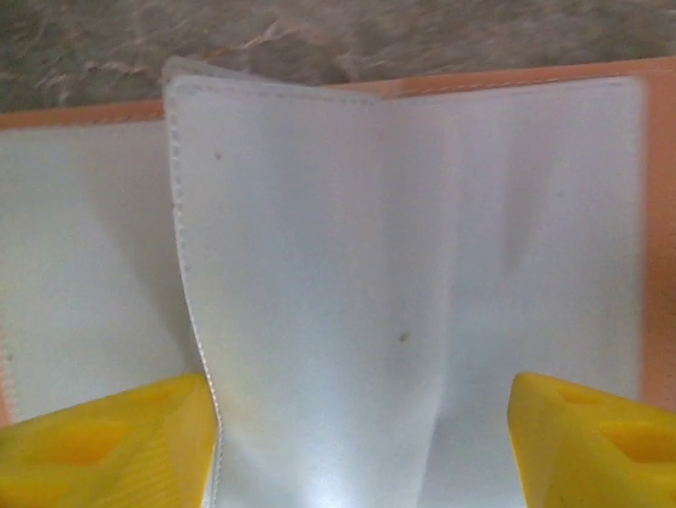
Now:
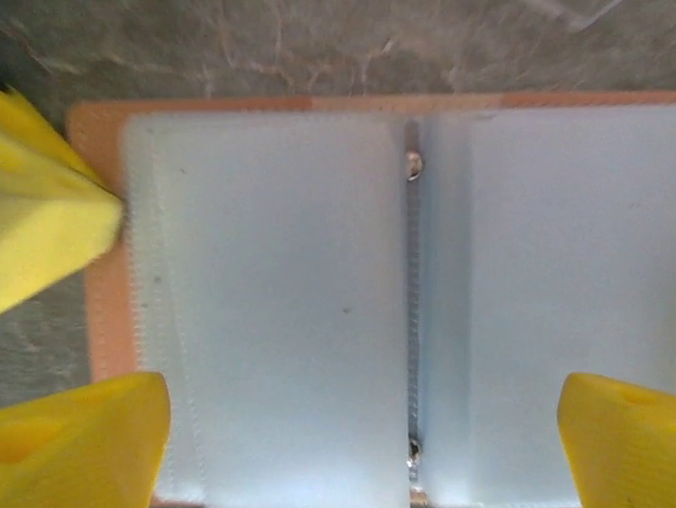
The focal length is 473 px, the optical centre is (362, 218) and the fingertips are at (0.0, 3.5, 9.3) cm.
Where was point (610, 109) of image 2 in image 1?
[527, 88]
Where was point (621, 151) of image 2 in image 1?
[540, 136]
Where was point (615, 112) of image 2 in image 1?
[533, 92]
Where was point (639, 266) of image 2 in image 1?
[572, 258]
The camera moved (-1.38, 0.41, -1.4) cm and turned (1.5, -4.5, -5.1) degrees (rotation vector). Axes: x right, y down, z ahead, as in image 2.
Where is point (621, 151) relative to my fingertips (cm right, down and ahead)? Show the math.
Match in image 1: (540, 136)
Lens distortion: small
Corrected for the turn = (540, 136) rotated by (-1.5, 4.5, 5.1) degrees = (589, 164)
Parallax in x = 589 - 621 = -32 px
Pixels from centre = 589 - 362 = 227 px
Depth = (focal length · move right - pixels from centre · move ahead) / parallax = (473 · (-1.38) - 227 · (-1.4)) / (-32) = (-652.74 - (-317.8)) / (-32) = -334.94 / (-32) = 10.5 cm
Right of the camera = (x - centre x) · depth / focal length = (621 - 362) · 10.5 / 473 = 5.7 cm
Down from the camera = (y - centre y) · depth / focal length = (151 - 218) · 10.5 / 473 = -1.5 cm
From the fingertips = (right, down, depth) - fingertips = (5.7, -1.5, 10.5) - (0.0, 3.5, 9.3) = (5.7, -5.0, 1.2) cm
Between the fingers? no
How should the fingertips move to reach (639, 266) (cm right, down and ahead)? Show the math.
Match in image 1: (572, 258)
Lens distortion: small
Corrected for the turn = (572, 258) rotated by (-1.5, 4.5, 5.1) degrees = (614, 293)
Parallax in y = 293 - 266 = 27 px
Pixels from centre = 293 - 218 = 75 px
Depth = (focal length · move down - pixels from centre · move ahead) / parallax = (473 · 0.41 - 75 · (-1.4)) / 27 = (193.93 - (-105)) / 27 = 298.93 / 27 = 11.1 cm
Right of the camera = (x - centre x) · depth / focal length = (639 - 362) · 11.1 / 473 = 6.5 cm
Down from the camera = (y - centre y) · depth / focal length = (266 - 218) · 11.1 / 473 = 1.1 cm
From the fingertips = (right, down, depth) - fingertips = (6.5, 1.1, 11.1) - (0.0, 3.5, 9.3) = (6.5, -2.4, 1.8) cm
Between the fingers? no
